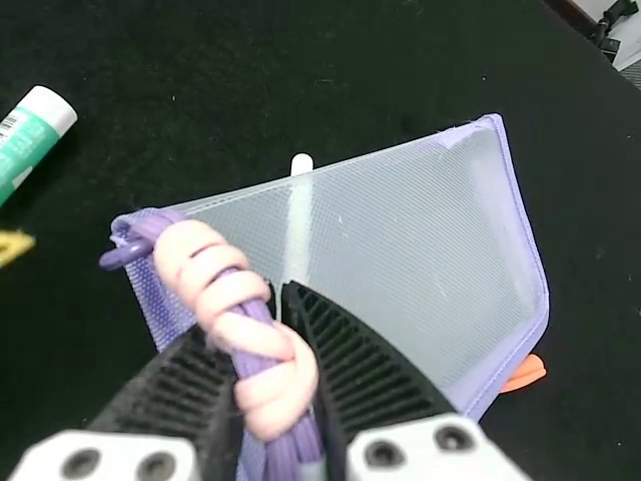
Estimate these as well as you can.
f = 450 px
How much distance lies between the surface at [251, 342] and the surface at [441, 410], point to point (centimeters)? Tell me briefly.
Taking depth into account, the surface at [251, 342] and the surface at [441, 410] are 3.7cm apart.
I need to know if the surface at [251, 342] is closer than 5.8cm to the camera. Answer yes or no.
no
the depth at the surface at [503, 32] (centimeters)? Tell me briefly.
Looking through the camera, the surface at [503, 32] is about 32.8cm away.
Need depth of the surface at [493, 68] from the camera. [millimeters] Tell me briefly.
Along the camera's viewing axis, the surface at [493, 68] is 314mm out.
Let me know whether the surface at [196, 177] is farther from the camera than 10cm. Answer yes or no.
yes
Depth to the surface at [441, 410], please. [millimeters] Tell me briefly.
The surface at [441, 410] is at a depth of 83mm.
